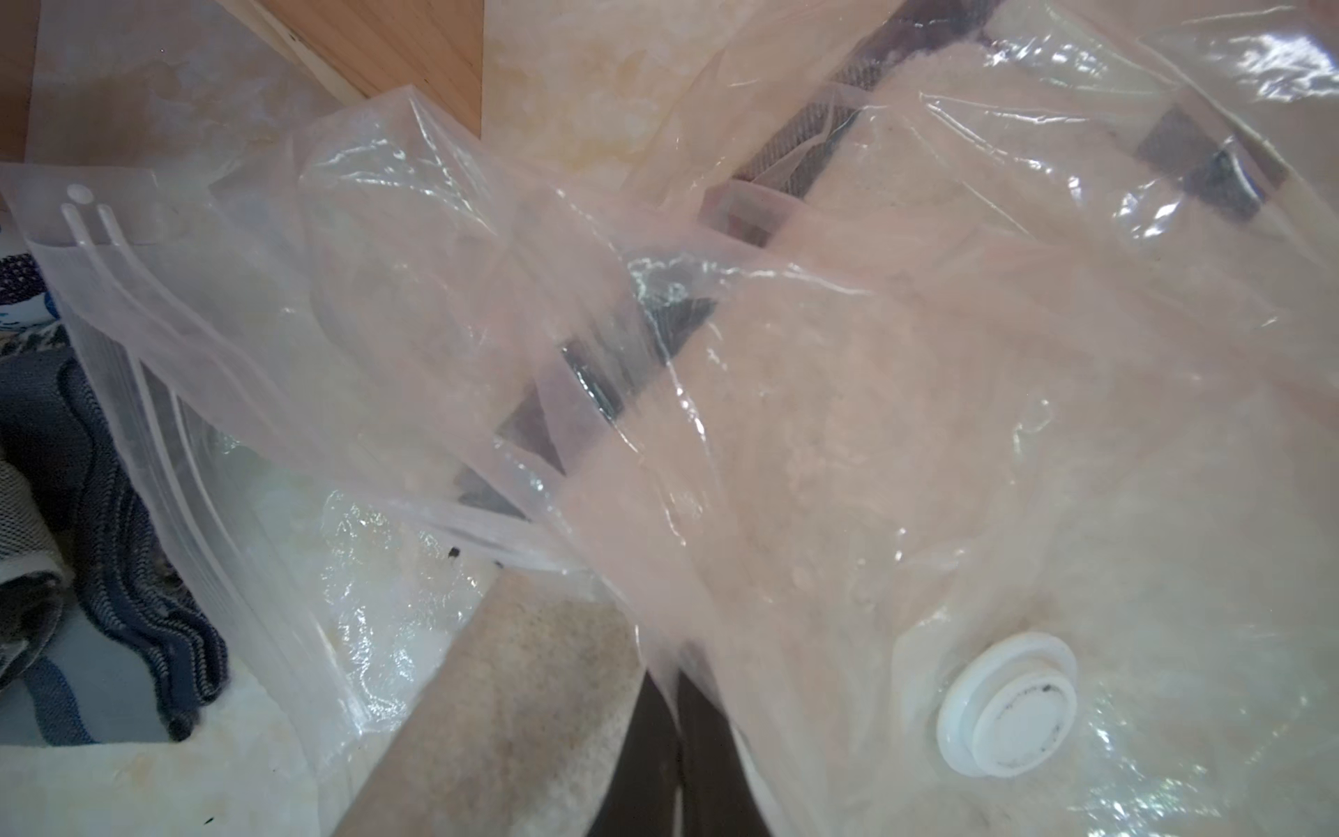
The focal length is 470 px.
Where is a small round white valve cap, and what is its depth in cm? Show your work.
Position in the image: (1011, 702)
Edge pixels: (941, 705), (1077, 705)
Span in pixels = 1077 - 941 = 136 px
Actual span: about 5.4 cm
Distance from the camera = focal length * actual span / span in pixels = 470 * 5.4 / 136 = 18.7 cm
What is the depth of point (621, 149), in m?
0.29
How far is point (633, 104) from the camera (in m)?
0.29
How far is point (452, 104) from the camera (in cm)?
27.5
